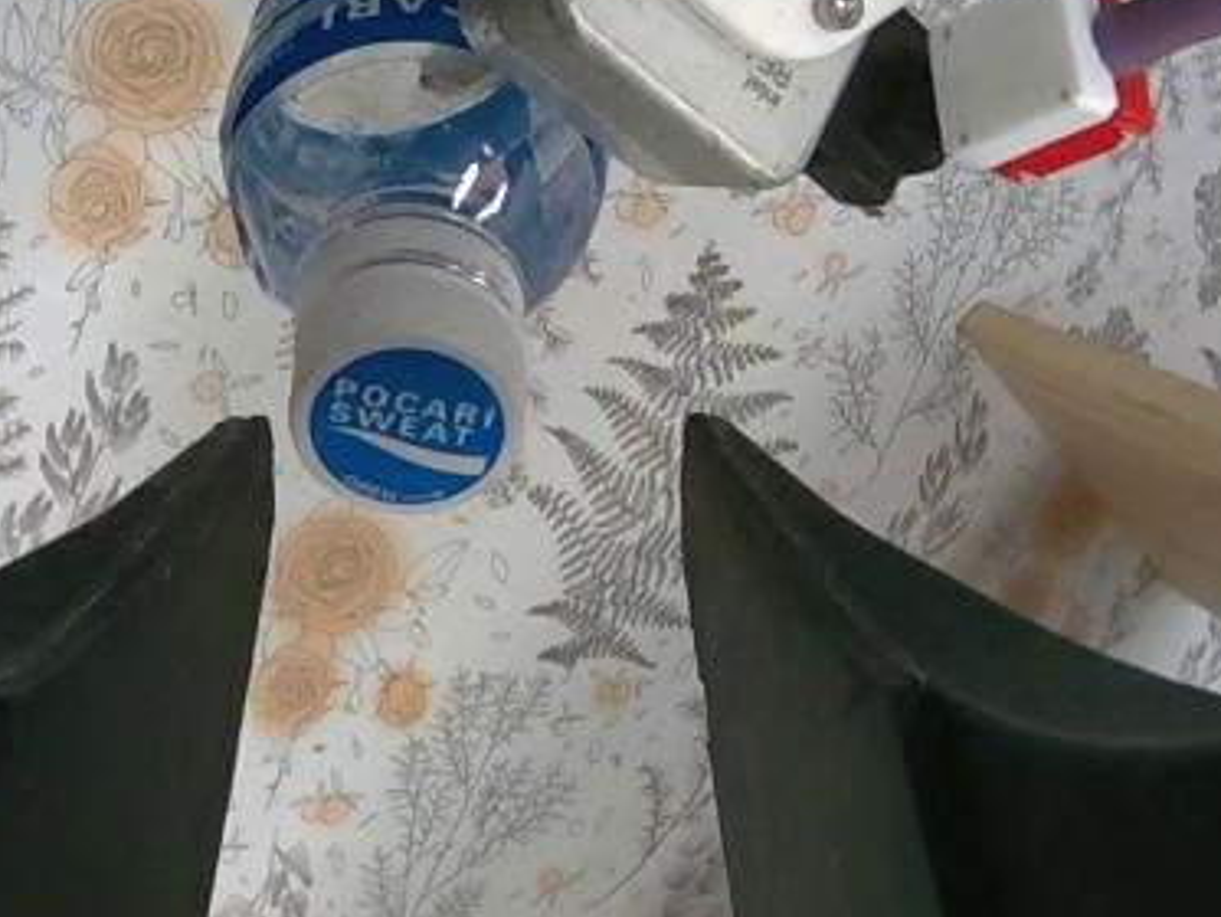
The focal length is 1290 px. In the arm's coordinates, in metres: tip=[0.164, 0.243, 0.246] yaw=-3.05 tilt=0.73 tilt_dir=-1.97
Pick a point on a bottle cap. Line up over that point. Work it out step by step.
Bottle cap: at (407, 404)
Where the gripper would land: (450, 424)
Gap right in the image ≈ -0.006 m
Gap up in the image ≈ 0.003 m
Image right, in the arm's axes = (cos(yaw), sin(yaw)) = (cos(-3.05), sin(-3.05)) = (-0.996, -0.091)
Image up, in the arm's axes = (-sin(yaw), cos(yaw)) = (0.091, -0.996)
Move = gap right · image right + gap up · image up = -0.006 · (-0.996, -0.091) + 0.003 · (0.091, -0.996) = (0.006, -0.002) m
Goal = tip + move = (0.164, 0.243) + (0.006, -0.002) = (0.170, 0.241) m
Distance to move = √(0.006² + (-0.002)²) = 0.006 m
Lined up before moving (within 0.02 m)? 0.006 < 0.02, so yes
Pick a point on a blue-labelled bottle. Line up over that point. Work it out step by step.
Blue-labelled bottle: at (414, 201)
Where the gripper would land: (450, 424)
Gap right in the image ≈ 0.005 m (as if seen from straight overhead; perspective puts the point's pixel left of the landing spot)
Gap up in the image ≈ 0.023 m
Image right, in the arm's axes = (cos(yaw), sin(yaw)) = (cos(-3.05), sin(-3.05)) = (-0.996, -0.091)
Image up, in the arm's axes = (-sin(yaw), cos(yaw)) = (0.091, -0.996)
Move = gap right · image right + gap up · image up = 0.005 · (-0.996, -0.091) + 0.023 · (0.091, -0.996) = (-0.003, -0.023) m
Goal = tip + move = (0.164, 0.243) + (-0.003, -0.023) = (0.161, 0.220) m
Distance to move = √((-0.003)² + (-0.023)²) = 0.023 m
Lined up before moving (within 0.02 m)? 0.023 ≥ 0.02, so no
